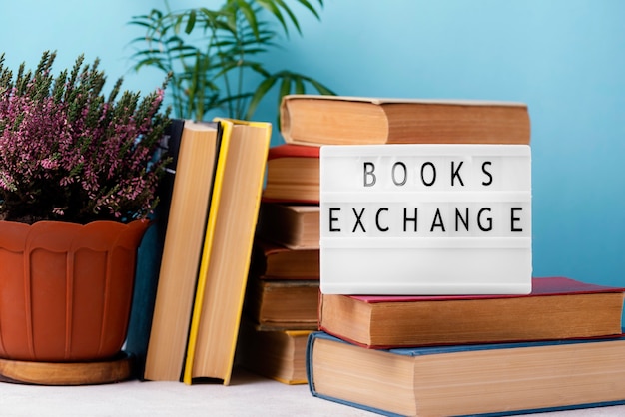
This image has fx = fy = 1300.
The true length of the white light box, not its pixel size, is 18.0 cm.
Between the white light box @ 426,219 and the book cover @ 227,254, the distance is 20.7 cm.
In real life, the red book @ 475,316 is about 26.3 cm long.
